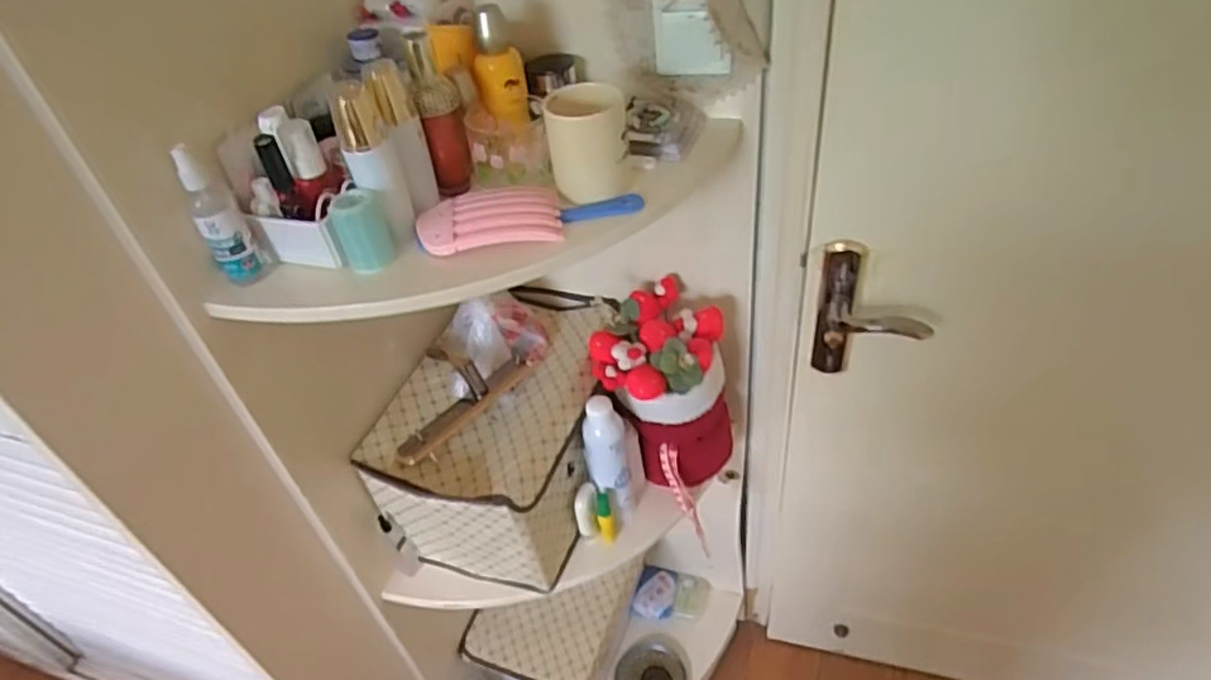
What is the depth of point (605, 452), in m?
0.996
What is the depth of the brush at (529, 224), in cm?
71.1
